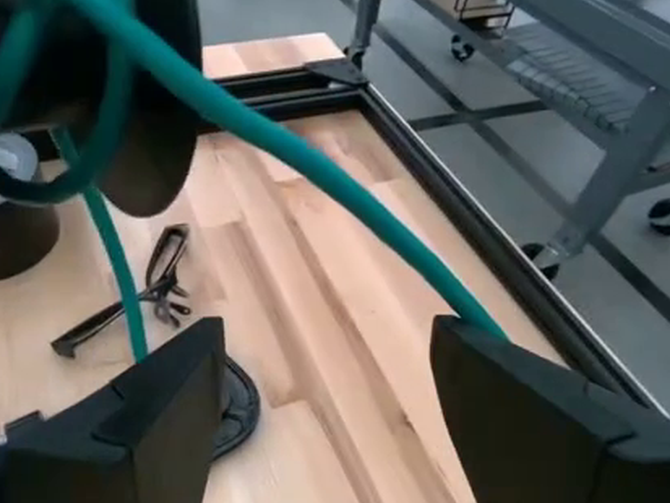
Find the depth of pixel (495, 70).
About 247 cm from the camera.
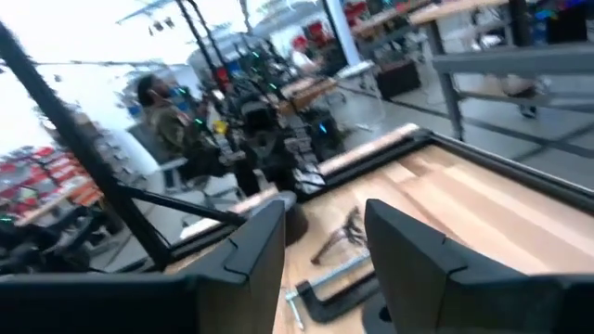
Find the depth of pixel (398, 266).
About 8 cm from the camera.
